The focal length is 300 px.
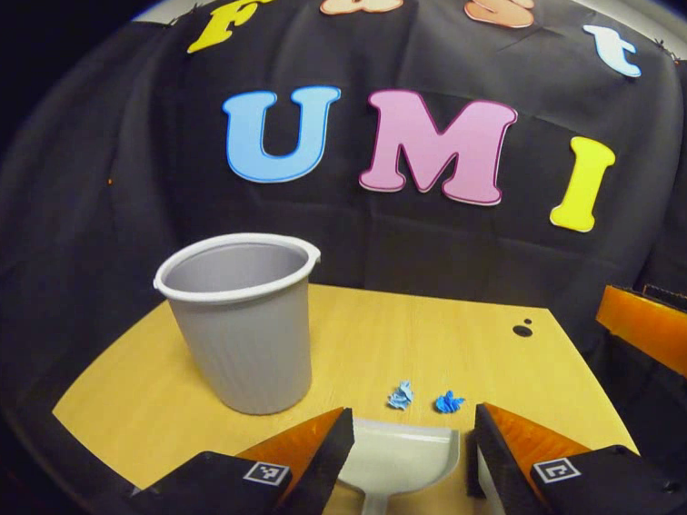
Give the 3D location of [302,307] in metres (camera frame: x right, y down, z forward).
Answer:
(-0.048, 0.063, 0.324)

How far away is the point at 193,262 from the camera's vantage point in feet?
1.196

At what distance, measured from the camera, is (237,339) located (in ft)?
0.905

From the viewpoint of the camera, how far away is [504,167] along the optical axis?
18.70 inches

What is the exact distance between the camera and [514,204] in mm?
503

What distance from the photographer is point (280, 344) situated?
1.007ft

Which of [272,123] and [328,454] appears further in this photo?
[272,123]

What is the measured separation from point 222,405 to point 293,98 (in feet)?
2.060

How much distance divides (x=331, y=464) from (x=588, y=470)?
0.333 ft

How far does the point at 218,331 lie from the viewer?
10.54 inches

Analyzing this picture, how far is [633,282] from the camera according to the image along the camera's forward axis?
1.533ft

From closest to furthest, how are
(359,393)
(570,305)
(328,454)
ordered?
1. (328,454)
2. (359,393)
3. (570,305)

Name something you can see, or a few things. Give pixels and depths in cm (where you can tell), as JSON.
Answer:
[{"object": "wooden desktop", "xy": [409, 337]}, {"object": "garbage bin", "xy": [241, 319], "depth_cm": 26.7}, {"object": "dustpan", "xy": [401, 457]}, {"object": "broom", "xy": [487, 479]}]

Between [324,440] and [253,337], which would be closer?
[324,440]

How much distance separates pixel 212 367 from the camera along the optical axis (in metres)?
0.299

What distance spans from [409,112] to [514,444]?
561mm

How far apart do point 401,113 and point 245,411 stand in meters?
0.616

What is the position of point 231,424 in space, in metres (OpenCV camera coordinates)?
(-0.180, 0.260, 0.334)
